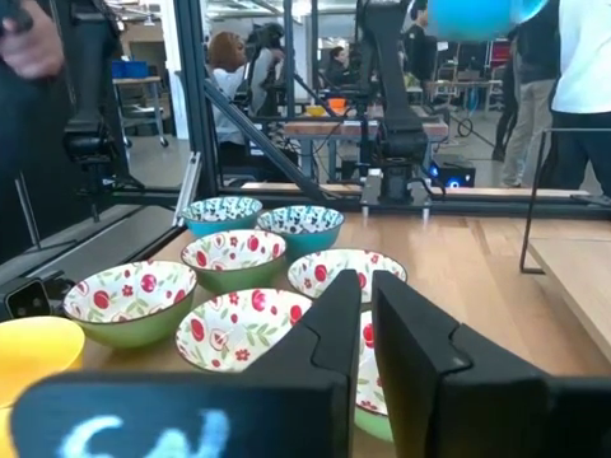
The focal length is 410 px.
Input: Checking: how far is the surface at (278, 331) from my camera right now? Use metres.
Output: roughly 0.398 meters
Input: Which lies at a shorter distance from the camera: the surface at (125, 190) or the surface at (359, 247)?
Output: the surface at (359, 247)
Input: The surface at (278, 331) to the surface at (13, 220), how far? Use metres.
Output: roughly 2.410 meters
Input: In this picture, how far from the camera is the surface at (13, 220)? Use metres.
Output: roughly 2.263 meters
